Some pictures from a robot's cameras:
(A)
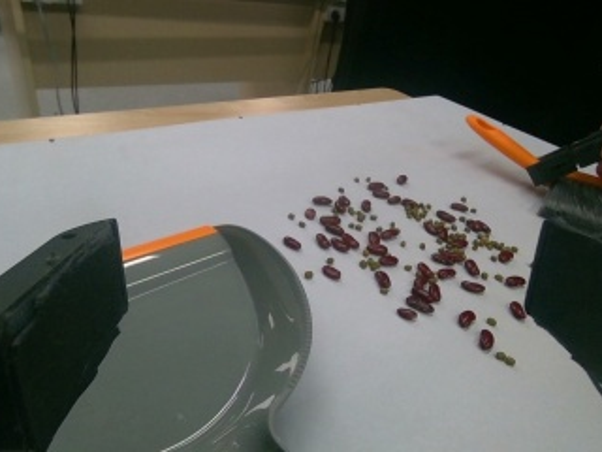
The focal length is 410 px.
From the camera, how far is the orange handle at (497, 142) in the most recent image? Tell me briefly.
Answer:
Close to 18.1 in.
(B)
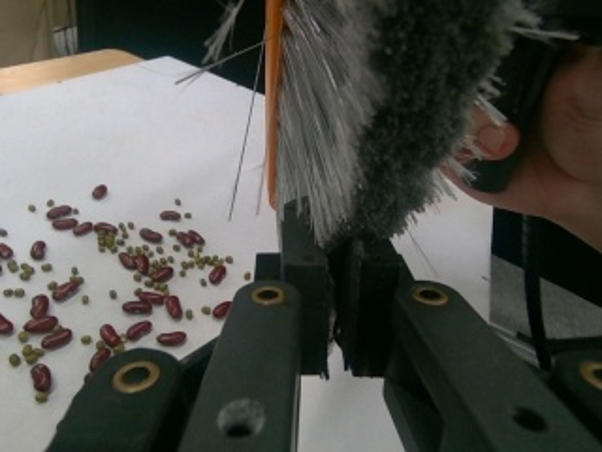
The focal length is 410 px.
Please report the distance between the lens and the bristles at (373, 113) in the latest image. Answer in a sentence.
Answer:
That's 2.6 in.
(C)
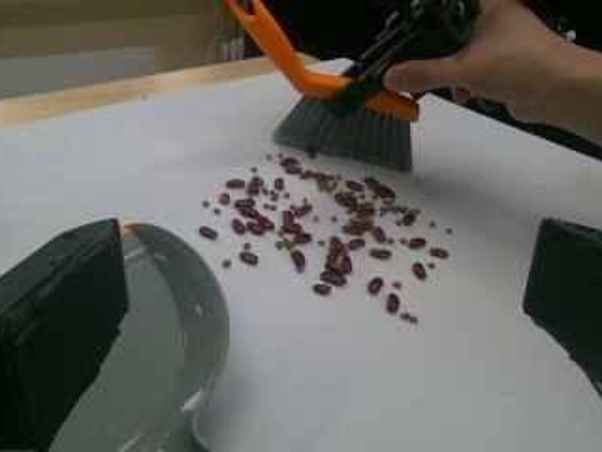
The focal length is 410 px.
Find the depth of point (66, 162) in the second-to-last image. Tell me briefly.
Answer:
Looks like 13.2 in.
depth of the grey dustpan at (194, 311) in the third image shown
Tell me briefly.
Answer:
Somewhere near 8.7 in.
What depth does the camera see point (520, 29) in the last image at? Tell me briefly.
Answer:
About 11.9 in from the camera.
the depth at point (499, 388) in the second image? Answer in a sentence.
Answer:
Its depth is about 2.2 in.
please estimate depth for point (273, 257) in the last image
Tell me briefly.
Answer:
11.2 in.
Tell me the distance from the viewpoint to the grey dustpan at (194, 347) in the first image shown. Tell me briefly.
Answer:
Estimated at 8.0 in.
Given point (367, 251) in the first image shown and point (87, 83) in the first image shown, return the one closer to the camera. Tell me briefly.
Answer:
Going with point (367, 251) in the first image shown.
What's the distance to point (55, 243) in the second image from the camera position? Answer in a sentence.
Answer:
It's about 10.3 in away.
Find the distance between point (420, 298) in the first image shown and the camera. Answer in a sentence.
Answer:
The depth is 10.5 in.
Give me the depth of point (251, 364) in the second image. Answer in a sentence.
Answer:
Point (251, 364) in the second image sits about 2.3 in away.
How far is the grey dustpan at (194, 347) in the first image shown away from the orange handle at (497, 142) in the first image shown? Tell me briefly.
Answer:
15.8 in or so.
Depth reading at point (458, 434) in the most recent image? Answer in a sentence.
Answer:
That's 8.3 in.
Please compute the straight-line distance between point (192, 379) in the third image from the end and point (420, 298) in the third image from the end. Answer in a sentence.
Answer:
That's roughly 6.0 in.
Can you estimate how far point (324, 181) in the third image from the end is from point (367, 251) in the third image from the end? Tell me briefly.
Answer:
Somewhere around 4.0 in.
